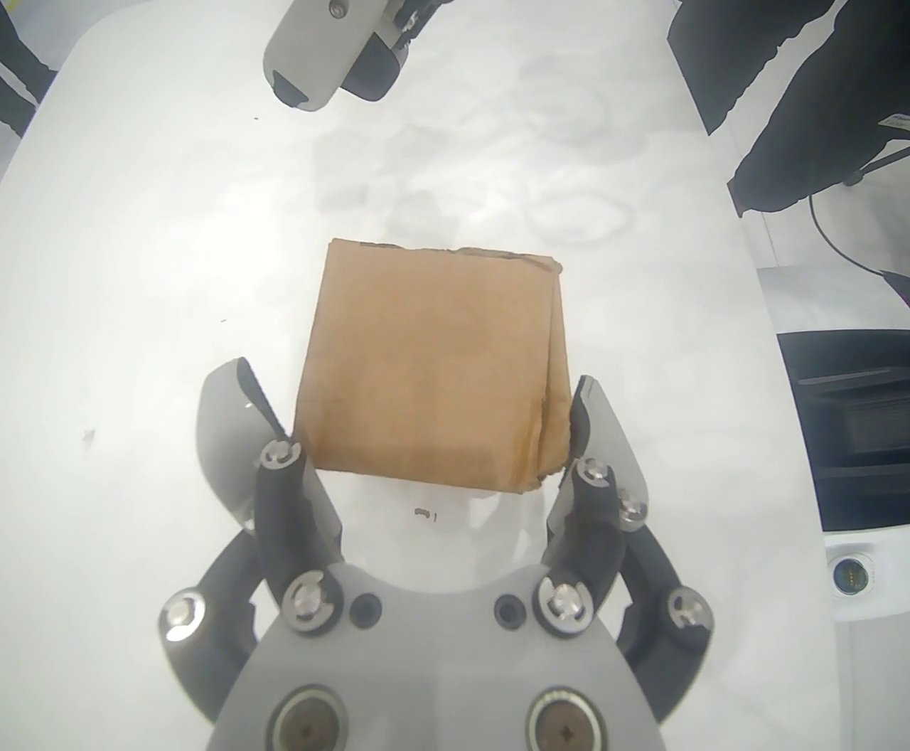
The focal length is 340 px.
[request] Which is further off, the smooth white table at pixel (176,215) or the small brown cardboard carton at pixel (434,356)?
a) the small brown cardboard carton
b) the smooth white table
[reply] b
[request] The small brown cardboard carton at pixel (434,356) width?
a) 8.5 cm
b) 17.7 cm
c) 4.0 cm
d) 37.0 cm
[reply] a
